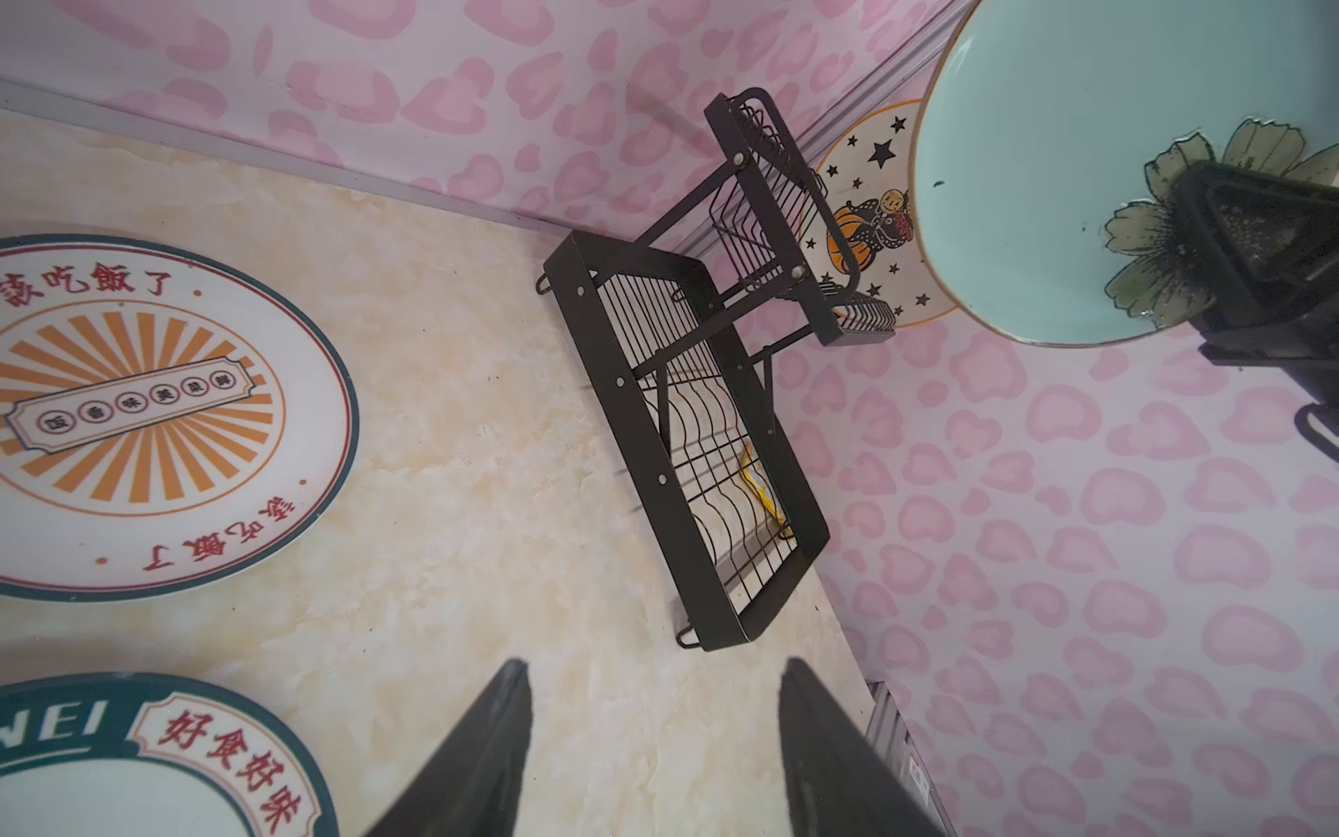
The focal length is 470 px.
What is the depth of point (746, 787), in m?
0.436
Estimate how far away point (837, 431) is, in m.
0.735
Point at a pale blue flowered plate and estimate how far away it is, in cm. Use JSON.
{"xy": [1081, 97], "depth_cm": 24.7}
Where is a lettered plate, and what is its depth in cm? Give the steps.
Pixel: (178, 408)
Edge pixels: (178, 250), (178, 589)
Size in pixels = 589 - 250 = 339 px
Actual size ≈ 17.7 cm
Depth = focal length * actual size / size in pixels = 470 * 17.7 / 339 = 24.5 cm
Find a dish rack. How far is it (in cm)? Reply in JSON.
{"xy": [685, 399], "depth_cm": 59.8}
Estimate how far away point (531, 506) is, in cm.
39.1
